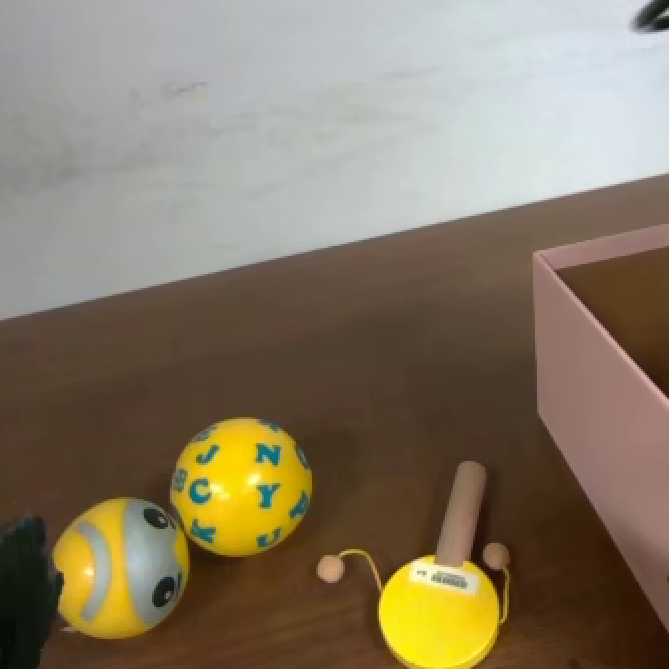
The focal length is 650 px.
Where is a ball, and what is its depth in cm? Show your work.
Pixel: (241, 475)
Edge pixels: (180, 515), (305, 456)
Span in the image = sqrt((305 - 180)^2 + (515 - 456)^2) = 138 px
Actual span ≈ 6.1 cm
Depth = focal length * actual span / span in the image = 650 * 6.1 / 138 = 28.7 cm
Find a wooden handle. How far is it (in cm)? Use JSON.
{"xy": [469, 481], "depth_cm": 31.4}
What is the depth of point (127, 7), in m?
0.499
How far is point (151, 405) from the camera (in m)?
0.441
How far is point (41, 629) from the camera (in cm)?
9.1
